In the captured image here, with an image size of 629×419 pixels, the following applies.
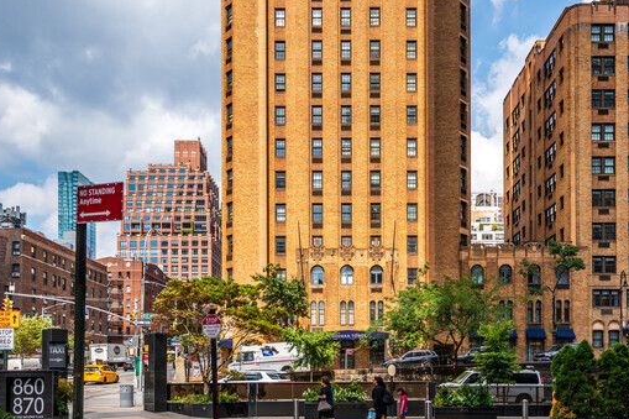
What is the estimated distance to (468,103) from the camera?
259ft

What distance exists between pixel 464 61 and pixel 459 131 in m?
8.25

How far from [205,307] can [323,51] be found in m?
39.0

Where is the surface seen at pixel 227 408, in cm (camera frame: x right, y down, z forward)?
(-333, 767, 2840)

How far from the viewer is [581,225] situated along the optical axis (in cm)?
7554

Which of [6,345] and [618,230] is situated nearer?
[6,345]

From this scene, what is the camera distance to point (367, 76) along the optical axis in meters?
75.6

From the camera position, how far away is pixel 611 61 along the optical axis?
251 ft

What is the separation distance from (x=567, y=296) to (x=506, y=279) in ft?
21.8

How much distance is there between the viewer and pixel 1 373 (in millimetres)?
22699

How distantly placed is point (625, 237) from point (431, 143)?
22.6m

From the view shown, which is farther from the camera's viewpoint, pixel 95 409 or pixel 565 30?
pixel 565 30

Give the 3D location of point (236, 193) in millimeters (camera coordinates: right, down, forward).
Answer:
(-7955, -1651, 75261)

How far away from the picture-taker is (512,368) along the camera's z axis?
3029 cm

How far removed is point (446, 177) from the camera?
248ft

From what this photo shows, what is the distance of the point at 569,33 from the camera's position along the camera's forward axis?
7749cm

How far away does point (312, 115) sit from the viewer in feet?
249

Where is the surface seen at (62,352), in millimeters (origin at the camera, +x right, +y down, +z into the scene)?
(-9657, 5496, 28511)

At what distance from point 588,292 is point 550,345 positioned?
22.5 feet

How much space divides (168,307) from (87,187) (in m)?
26.5

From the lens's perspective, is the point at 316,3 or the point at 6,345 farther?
the point at 316,3
